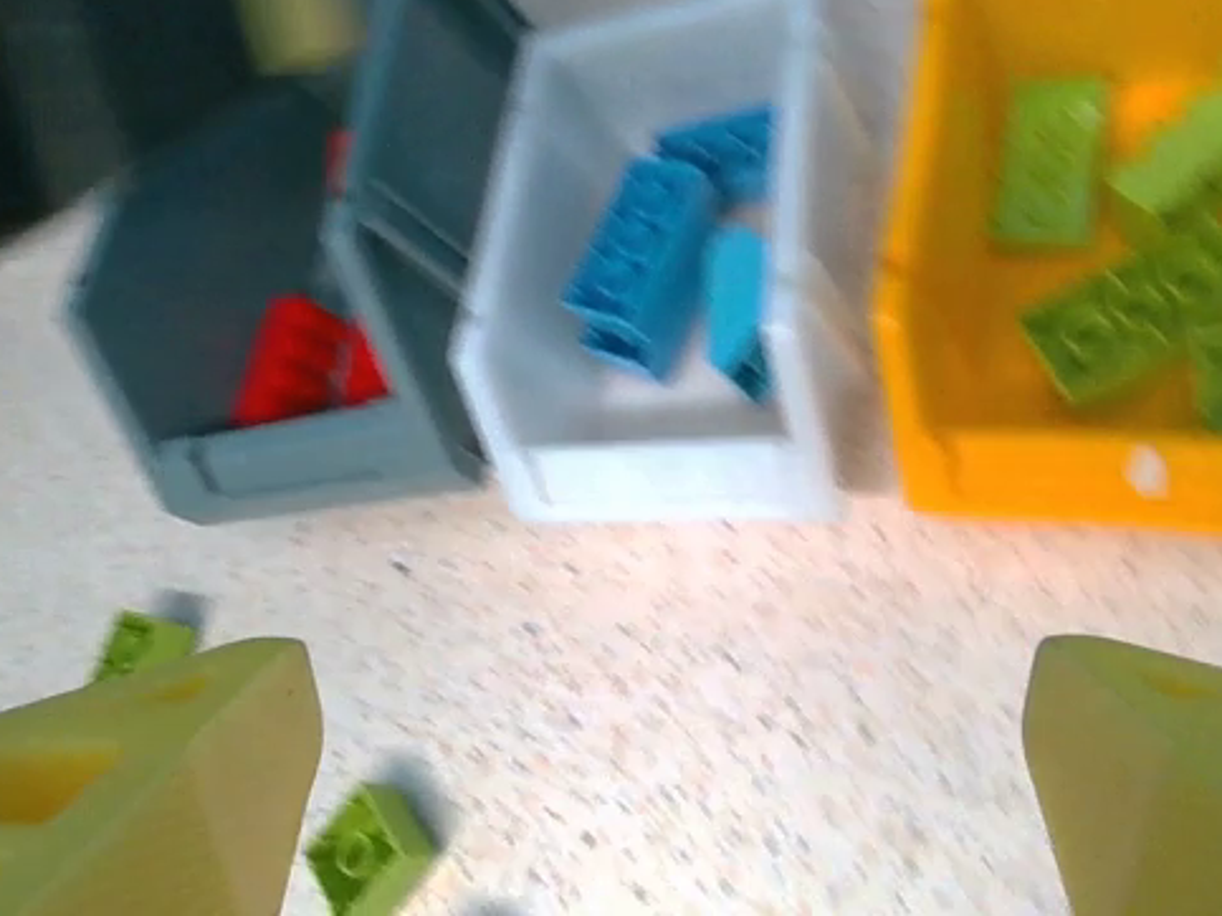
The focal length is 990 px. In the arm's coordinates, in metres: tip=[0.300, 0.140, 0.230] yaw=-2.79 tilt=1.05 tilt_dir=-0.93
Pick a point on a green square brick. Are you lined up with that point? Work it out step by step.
Green square brick: pixel (373, 854)
Where the gripper would land if lowered vertically: (1035, 816)
Gap right in the image ≈ -0.210 m
Gap up in the image ≈ -0.007 m
Image right, in the arm's axes = (cos(yaw), sin(yaw)) = (cos(-2.79), sin(-2.79)) = (-0.939, -0.344)
Image up, in the arm's axes = (-sin(yaw), cos(yaw)) = (0.344, -0.939)
Move = gap right × image right + gap up × image up = -0.210 × (-0.939, -0.344) + (-0.007) × (0.344, -0.939) = (0.195, 0.079) m
New position = tip + move = (0.300, 0.140) + (0.195, 0.079) = (0.495, 0.219) m
Length of the move = √(0.195² + 0.079²) = 0.210 m
Lined up (within 0.02 m)? 0.210 ≥ 0.02, so no
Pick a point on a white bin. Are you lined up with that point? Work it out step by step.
White bin: pixel (659, 466)
Where the gripper would land if lowered vertically: (1035, 816)
Gap right in the image ≈ -0.092 m
Gap up in the image ≈ 0.102 m
Image right, in the arm's axes = (cos(yaw), sin(yaw)) = (cos(-2.79), sin(-2.79)) = (-0.939, -0.344)
Image up, in the arm's axes = (-sin(yaw), cos(yaw)) = (0.344, -0.939)
Move = gap right × image right + gap up × image up = -0.092 × (-0.939, -0.344) + 0.102 × (0.344, -0.939) = (0.121, -0.064) m
New position = tip + move = (0.300, 0.140) + (0.121, -0.064) = (0.421, 0.076) m
Length of the move = √(0.121² + (-0.064)²) = 0.137 m
Lined up (within 0.02 m)? 0.137 ≥ 0.02, so no
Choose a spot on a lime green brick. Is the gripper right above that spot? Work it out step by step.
Lime green brick: pixel (1058, 117)
Where the gripper would land if lowered vertically: (1035, 816)
Gap right in the image ≈ 0.049 m
Gap up in the image ≈ 0.213 m
Image right, in the arm's axes = (cos(yaw), sin(yaw)) = (cos(-2.79), sin(-2.79)) = (-0.939, -0.344)
Image up, in the arm's axes = (-sin(yaw), cos(yaw)) = (0.344, -0.939)
Move = gap right × image right + gap up × image up = 0.049 × (-0.939, -0.344) + 0.213 × (0.344, -0.939) = (0.027, -0.217) m
New position = tip + move = (0.300, 0.140) + (0.027, -0.217) = (0.327, -0.077) m
Length of the move = √(0.027² + (-0.217)²) = 0.219 m
Lined up (within 0.02 m)? 0.219 ≥ 0.02, so no
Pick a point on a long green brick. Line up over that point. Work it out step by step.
Long green brick: pixel (1119, 322)
Where the gripper would land if lowered vertically: (1035, 816)
Gap right in the image ≈ 0.051 m
Gap up in the image ≈ 0.127 m
Image right, in the arm's axes = (cos(yaw), sin(yaw)) = (cos(-2.79), sin(-2.79)) = (-0.939, -0.344)
Image up, in the arm's axes = (-sin(yaw), cos(yaw)) = (0.344, -0.939)
Move = gap right × image right + gap up × image up = 0.051 × (-0.939, -0.344) + 0.127 × (0.344, -0.939) = (-0.004, -0.137) m
New position = tip + move = (0.300, 0.140) + (-0.004, -0.137) = (0.296, 0.003) m
Length of the move = √((-0.004)² + (-0.137)²) = 0.137 m
Lined up to begin with (within 0.02 m)? 0.137 ≥ 0.02, so no
